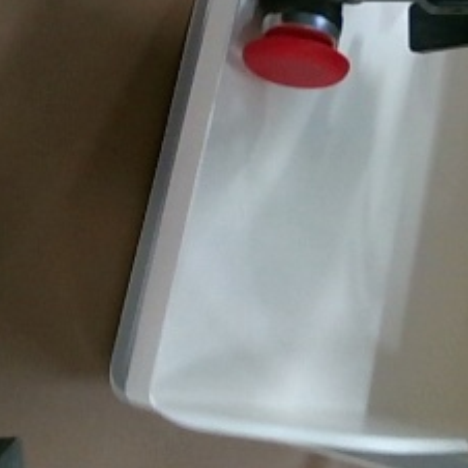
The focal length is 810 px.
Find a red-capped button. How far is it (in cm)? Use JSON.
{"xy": [295, 54], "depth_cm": 29.5}
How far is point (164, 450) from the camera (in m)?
0.479
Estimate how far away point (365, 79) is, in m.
0.375
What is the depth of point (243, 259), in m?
0.324
